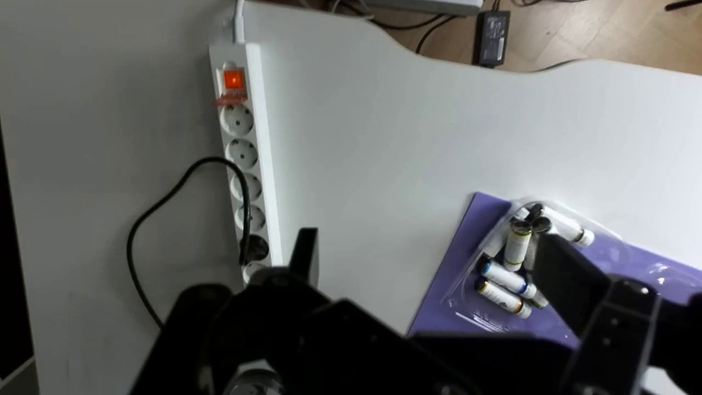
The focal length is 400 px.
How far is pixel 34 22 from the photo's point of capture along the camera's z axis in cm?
49.9

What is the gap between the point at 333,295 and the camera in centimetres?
58.4

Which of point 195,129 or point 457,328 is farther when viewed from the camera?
point 457,328

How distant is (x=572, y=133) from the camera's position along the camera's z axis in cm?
47.5

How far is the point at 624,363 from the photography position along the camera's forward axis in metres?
0.079

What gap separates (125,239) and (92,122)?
0.172m

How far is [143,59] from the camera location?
1.641ft

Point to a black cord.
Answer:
(129, 249)

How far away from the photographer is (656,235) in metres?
0.505

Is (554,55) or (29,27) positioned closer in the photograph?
(29,27)

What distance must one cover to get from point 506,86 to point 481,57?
72.9 centimetres

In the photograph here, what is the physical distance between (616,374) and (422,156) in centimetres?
43.9

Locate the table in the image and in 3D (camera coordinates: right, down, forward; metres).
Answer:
[373,147], at (0.025, -0.065, 0.507)

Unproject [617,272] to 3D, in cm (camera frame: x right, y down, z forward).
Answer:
(34.3, 9.5, 52.3)

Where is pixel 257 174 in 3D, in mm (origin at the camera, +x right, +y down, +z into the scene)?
(-119, -31, 499)

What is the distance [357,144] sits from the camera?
507 mm

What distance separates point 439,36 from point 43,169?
1.008 metres

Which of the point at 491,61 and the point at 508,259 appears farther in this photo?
the point at 491,61

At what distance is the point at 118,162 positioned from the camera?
0.551 metres
